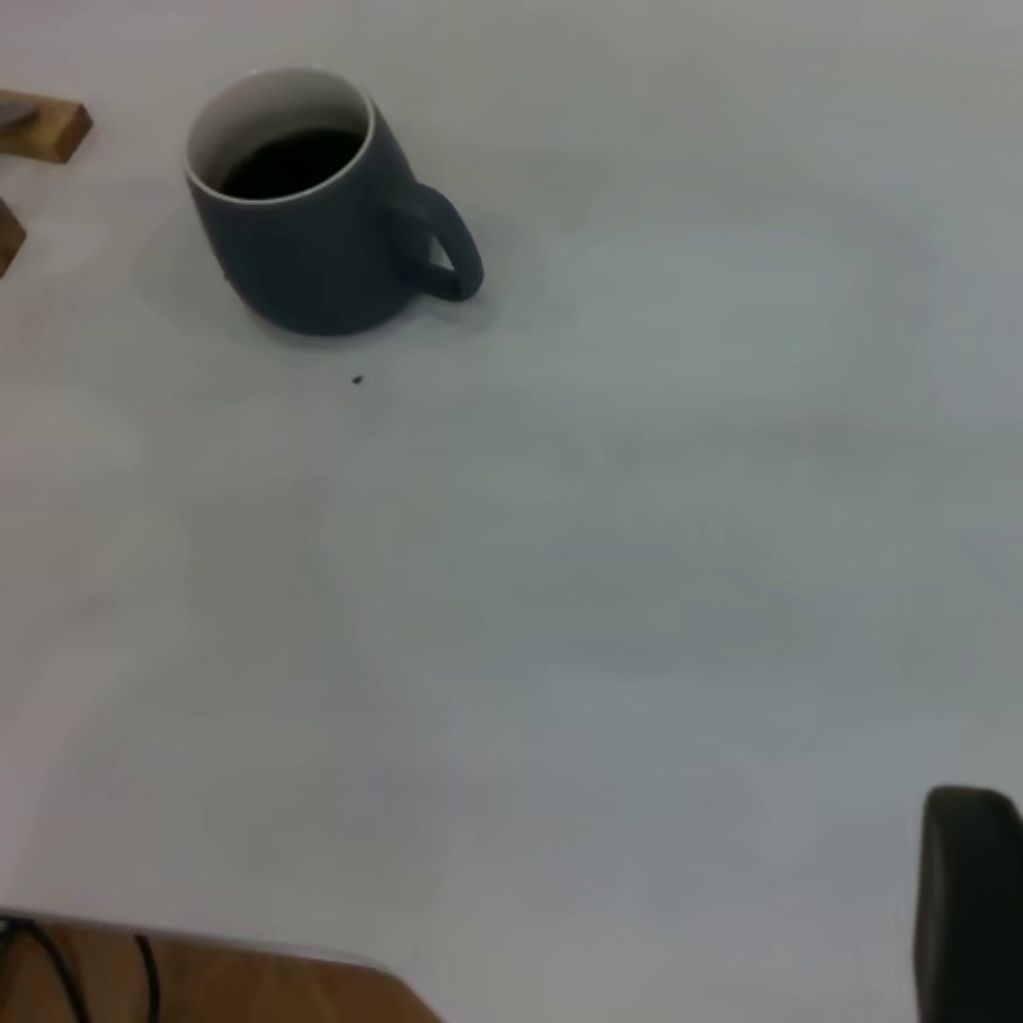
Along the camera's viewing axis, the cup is 460 millimetres out.
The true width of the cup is 83 millimetres.
